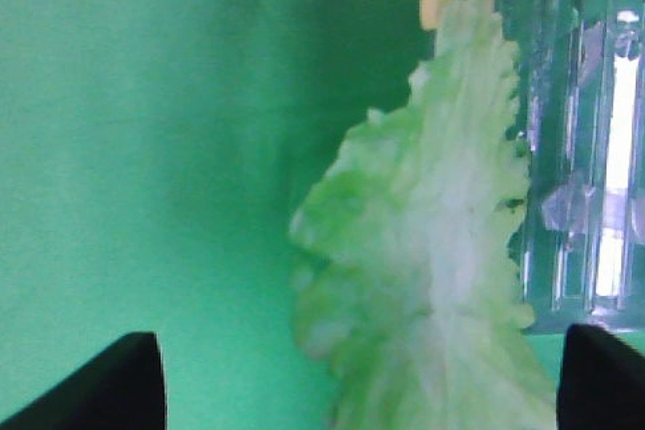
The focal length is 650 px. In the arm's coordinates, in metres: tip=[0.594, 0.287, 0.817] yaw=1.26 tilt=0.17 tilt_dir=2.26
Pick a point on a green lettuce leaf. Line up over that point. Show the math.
Green lettuce leaf: pixel (413, 312)
Where the gripper would land: (359, 375)
Offset right in the picture ≈ 0.012 m
Offset up in the picture ≈ 0.007 m
Picture right, in the arm's axes = (cos(yaw), sin(yaw)) = (cos(1.26), sin(1.26)) = (0.306, 0.952)
Picture up, in the arm's axes = (-sin(yaw), cos(yaw)) = (-0.952, 0.306)
Move = offset right × picture right + offset up × picture up = 0.012 × (0.306, 0.952) + 0.007 × (-0.952, 0.306) = (-0.003, 0.014) m
Goal = tip + move = (0.594, 0.287) + (-0.003, 0.014) = (0.591, 0.301) m
Distance to move = √((-0.003)² + 0.014²) = 0.014 m
Lined up before moving (within 0.02 m)? 0.014 < 0.02, so yes
